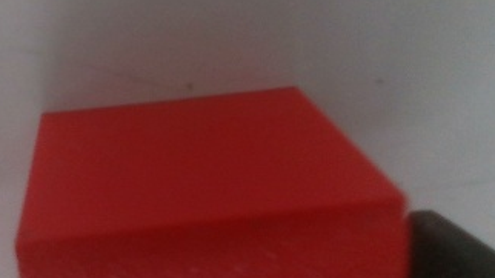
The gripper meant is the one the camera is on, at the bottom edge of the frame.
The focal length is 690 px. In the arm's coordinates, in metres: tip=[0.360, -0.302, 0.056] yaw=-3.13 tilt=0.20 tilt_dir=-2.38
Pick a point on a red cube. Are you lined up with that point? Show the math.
Red cube: pixel (211, 241)
Going straight down, the gripper lands at: (198, 267)
Offset right in the image ≈ -0.002 m
Offset up in the image ≈ 0.017 m
Image right, in the arm's axes = (cos(yaw), sin(yaw)) = (cos(-3.13), sin(-3.13)) = (-1.000, -0.012)
Image up, in the arm's axes = (-sin(yaw), cos(yaw)) = (0.012, -1.000)
Move = offset right × image right + offset up × image up = -0.002 × (-1.000, -0.012) + 0.017 × (0.012, -1.000) = (0.002, -0.017) m
Goal = tip + move = (0.360, -0.302) + (0.002, -0.017) = (0.362, -0.319) m
Length of the move = √(0.002² + (-0.017)²) = 0.017 m
Lined up (within 0.02 m)? 0.017 < 0.02, so yes
